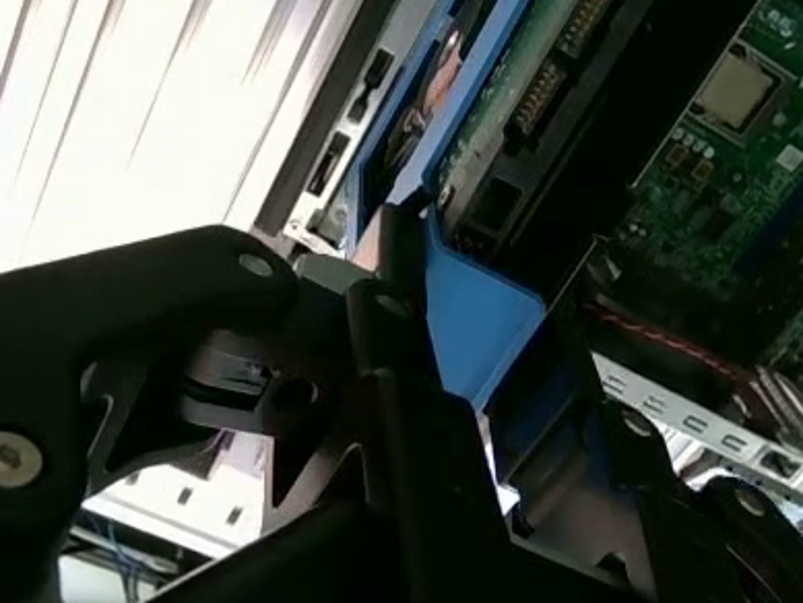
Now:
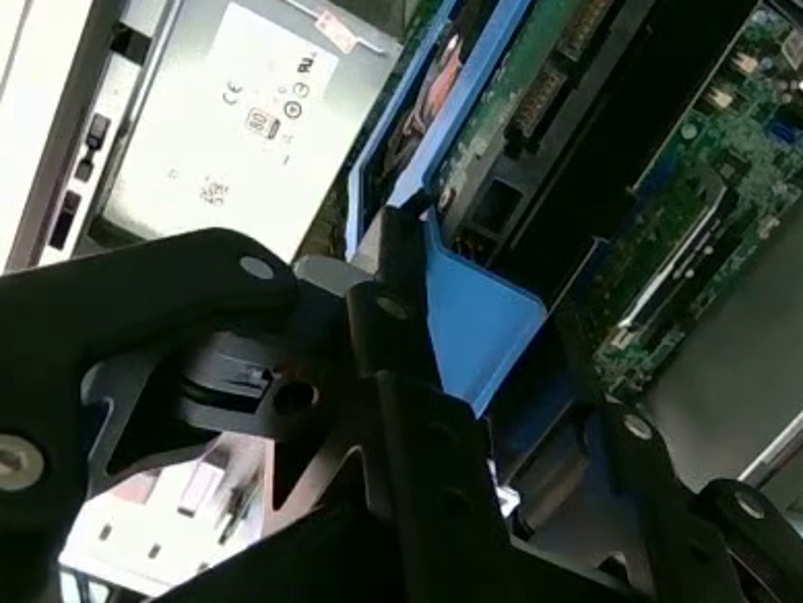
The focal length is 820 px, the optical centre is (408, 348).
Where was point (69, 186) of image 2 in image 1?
[338, 128]
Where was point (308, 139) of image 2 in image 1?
hidden
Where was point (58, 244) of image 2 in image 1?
[316, 191]
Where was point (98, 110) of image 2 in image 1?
[382, 46]
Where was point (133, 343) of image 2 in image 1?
on the gripper
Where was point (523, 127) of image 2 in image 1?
moved
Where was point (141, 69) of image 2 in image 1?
[435, 2]
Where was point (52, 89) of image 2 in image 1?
[344, 22]
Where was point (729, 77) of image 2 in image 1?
out of view
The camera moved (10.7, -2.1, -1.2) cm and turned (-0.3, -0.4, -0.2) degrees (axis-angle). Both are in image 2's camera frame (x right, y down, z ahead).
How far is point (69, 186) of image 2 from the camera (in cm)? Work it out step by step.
In image 1: (338, 128)
Lens distortion: small
With the camera's turn undone = (338, 128) rotated by (0.3, 0.4, 0.2) degrees = (344, 123)
Parallax in x = 344 - 69 = 275 px
Pixels from centre = 344 - 408 = -64 px
Depth = (focal length * move right - pixels from centre * move ahead) / parallax = (820 * 10.7 - (-64) * (-1.2)) / 275 = (8774 - 76.8) / 275 = 8697.2 / 275 = 31.6 cm
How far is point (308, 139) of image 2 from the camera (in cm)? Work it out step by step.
In image 1: hidden, so can't triangulate
Depth ≈ 31.3 cm
